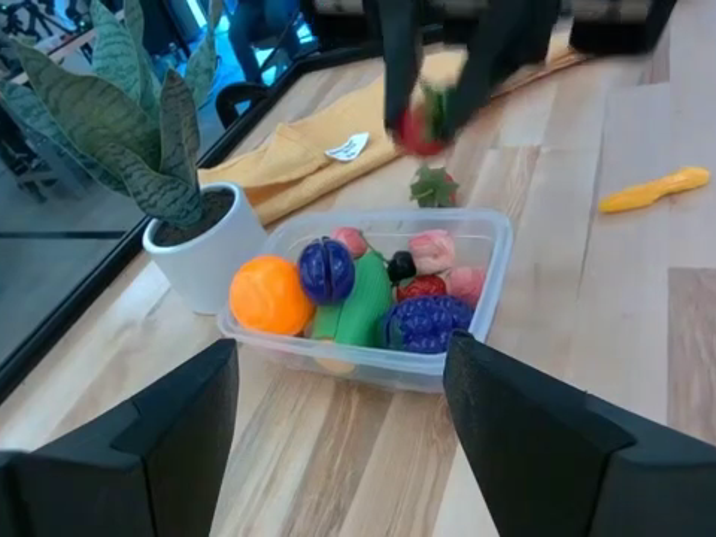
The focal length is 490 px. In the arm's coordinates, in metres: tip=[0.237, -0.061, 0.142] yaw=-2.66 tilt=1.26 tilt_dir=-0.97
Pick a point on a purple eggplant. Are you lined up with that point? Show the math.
Purple eggplant: pixel (325, 263)
Spot straight below the gripper: below the picture
Offset right in the picture ≈ -0.021 m
Offset up in the picture ≈ 0.148 m
Picture right, in the arm's axes = (cos(yaw), sin(yaw)) = (cos(-2.66), sin(-2.66)) = (-0.886, -0.463)
Picture up, in the arm's axes = (-sin(yaw), cos(yaw)) = (0.463, -0.886)
Move = offset right × picture right + offset up × picture up = -0.021 × (-0.886, -0.463) + 0.148 × (0.463, -0.886) = (0.087, -0.121) m
Target = tip + move = (0.237, -0.061) + (0.087, -0.121) = (0.324, -0.182) m
Length of the move = √(0.087² + (-0.121)²) = 0.149 m
Lined up (within 0.02 m)? 0.149 ≥ 0.02, so no
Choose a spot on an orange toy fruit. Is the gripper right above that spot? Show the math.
Orange toy fruit: pixel (269, 303)
Spot straight below the gripper: below the picture
Offset right in the picture ≈ -0.063 m
Offset up in the picture ≈ 0.146 m
Picture right, in the arm's axes = (cos(yaw), sin(yaw)) = (cos(-2.66), sin(-2.66)) = (-0.886, -0.463)
Picture up, in the arm's axes = (-sin(yaw), cos(yaw)) = (0.463, -0.886)
Move = offset right × picture right + offset up × picture up = -0.063 × (-0.886, -0.463) + 0.146 × (0.463, -0.886) = (0.123, -0.100) m
Target = tip + move = (0.237, -0.061) + (0.123, -0.100) = (0.360, -0.161) m
Length of the move = √(0.123² + (-0.100)²) = 0.159 m
Lined up (within 0.02 m)? 0.159 ≥ 0.02, so no
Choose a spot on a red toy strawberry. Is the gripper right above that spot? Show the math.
Red toy strawberry: pixel (428, 285)
Spot straight below the gripper: below the picture
Offset right in the picture ≈ 0.033 m
Offset up in the picture ≈ 0.156 m
Picture right, in the arm's axes = (cos(yaw), sin(yaw)) = (cos(-2.66), sin(-2.66)) = (-0.886, -0.463)
Picture up, in the arm's axes = (-sin(yaw), cos(yaw)) = (0.463, -0.886)
Move = offset right × picture right + offset up × picture up = 0.033 × (-0.886, -0.463) + 0.156 × (0.463, -0.886) = (0.043, -0.153) m
Target = tip + move = (0.237, -0.061) + (0.043, -0.153) = (0.280, -0.214) m
Length of the move = √(0.043² + (-0.153)²) = 0.159 m
Lined up (within 0.02 m)? 0.159 ≥ 0.02, so no
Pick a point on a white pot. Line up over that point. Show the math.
White pot: pixel (200, 263)
Spot straight below the gripper: below the picture
Offset right in the picture ≈ -0.128 m
Offset up in the picture ≈ 0.228 m
Picture right, in the arm's axes = (cos(yaw), sin(yaw)) = (cos(-2.66), sin(-2.66)) = (-0.886, -0.463)
Picture up, in the arm's axes = (-sin(yaw), cos(yaw)) = (0.463, -0.886)
Move = offset right × picture right + offset up × picture up = -0.128 × (-0.886, -0.463) + 0.228 × (0.463, -0.886) = (0.219, -0.143) m
Target = tip + move = (0.237, -0.061) + (0.219, -0.143) = (0.456, -0.204) m
Length of the move = √(0.219² + (-0.143)²) = 0.262 m
Lined up before moving (within 0.02 m)? 0.262 ≥ 0.02, so no
